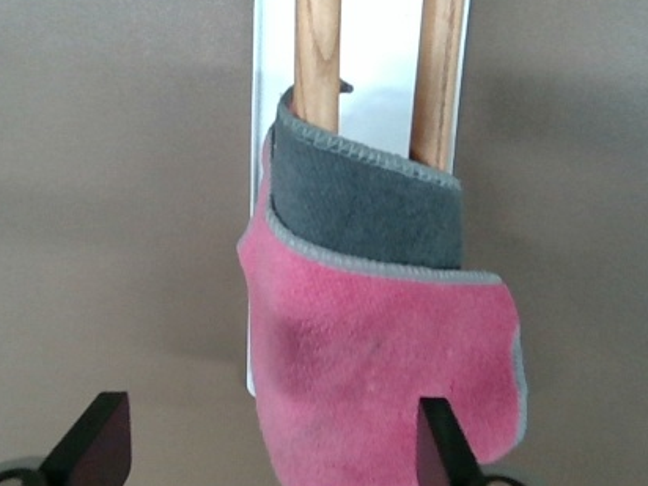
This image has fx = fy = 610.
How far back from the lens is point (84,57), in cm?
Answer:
31.4 cm
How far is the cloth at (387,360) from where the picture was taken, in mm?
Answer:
230 mm
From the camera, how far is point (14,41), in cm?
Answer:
31.2 cm
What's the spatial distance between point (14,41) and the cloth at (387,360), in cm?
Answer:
25.4 cm
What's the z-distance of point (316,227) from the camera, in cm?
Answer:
20.0 cm
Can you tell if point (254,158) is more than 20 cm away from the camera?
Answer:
yes
